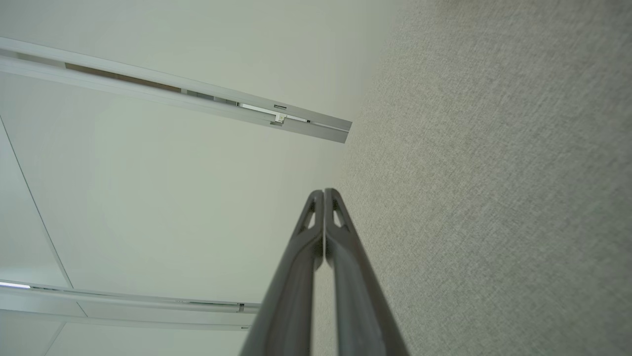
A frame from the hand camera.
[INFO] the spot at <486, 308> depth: 5.6 in
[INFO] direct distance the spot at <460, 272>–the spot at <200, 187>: 32.0 in
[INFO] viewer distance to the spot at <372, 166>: 11.8 in
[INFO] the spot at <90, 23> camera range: 21.5 in
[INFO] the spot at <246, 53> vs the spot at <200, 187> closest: The spot at <246, 53>
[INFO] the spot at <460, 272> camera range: 6.3 in
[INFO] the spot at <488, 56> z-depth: 6.6 in
